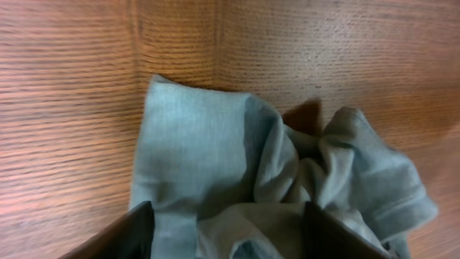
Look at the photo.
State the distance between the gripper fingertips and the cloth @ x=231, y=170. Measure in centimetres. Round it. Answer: approximately 3 cm
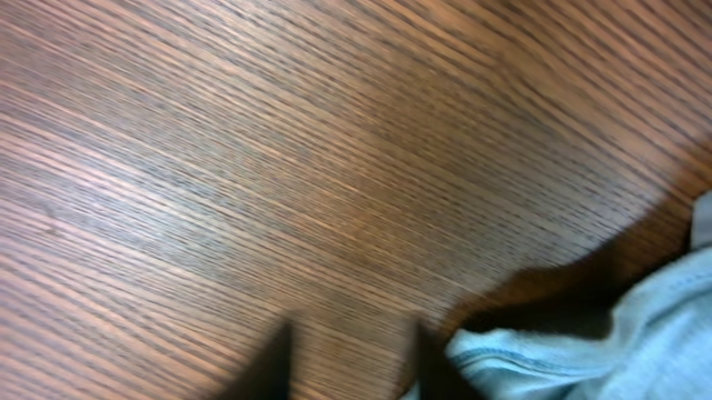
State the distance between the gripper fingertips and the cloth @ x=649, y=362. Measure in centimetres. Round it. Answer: approximately 10 cm
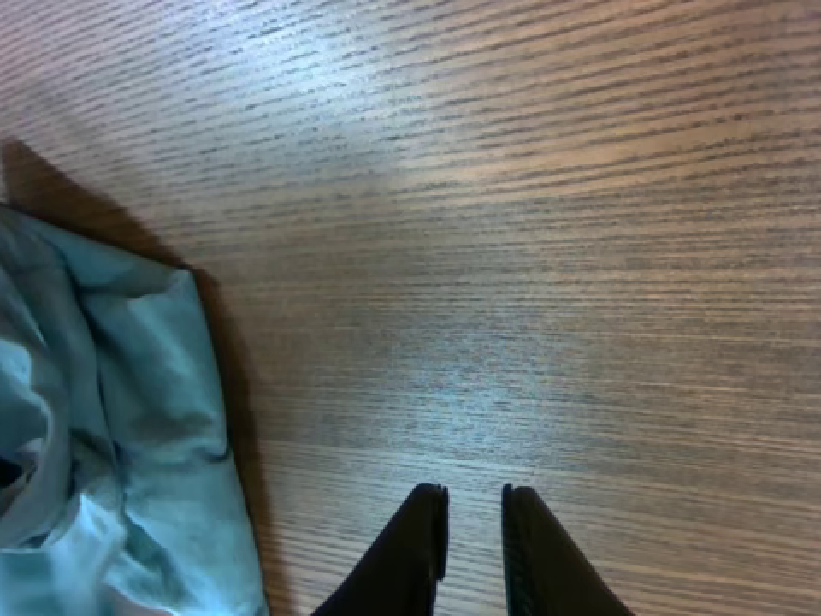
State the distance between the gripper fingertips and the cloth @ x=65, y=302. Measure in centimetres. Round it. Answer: approximately 18 cm
